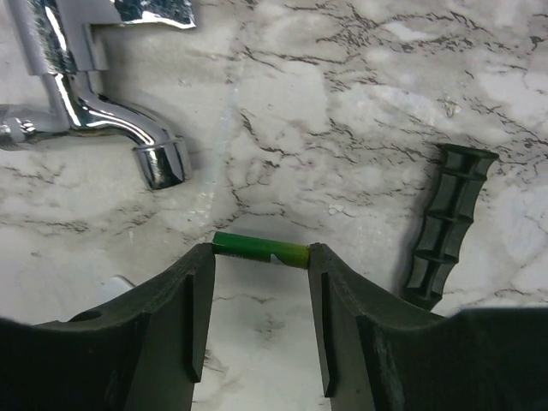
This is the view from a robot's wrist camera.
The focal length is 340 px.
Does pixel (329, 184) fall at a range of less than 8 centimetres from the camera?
no
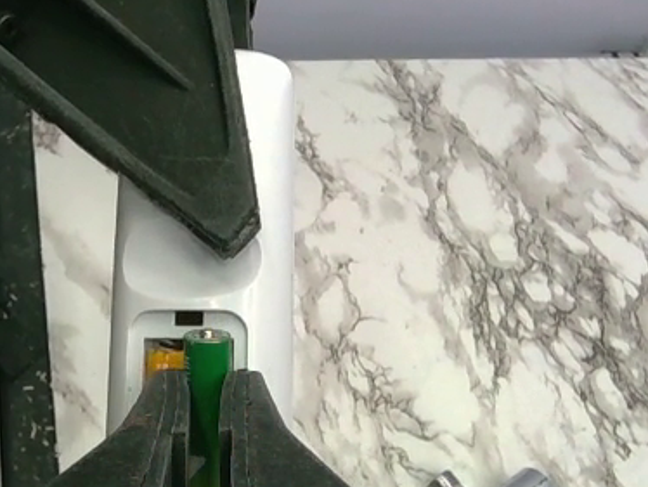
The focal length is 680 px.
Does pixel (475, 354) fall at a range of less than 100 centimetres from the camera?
yes
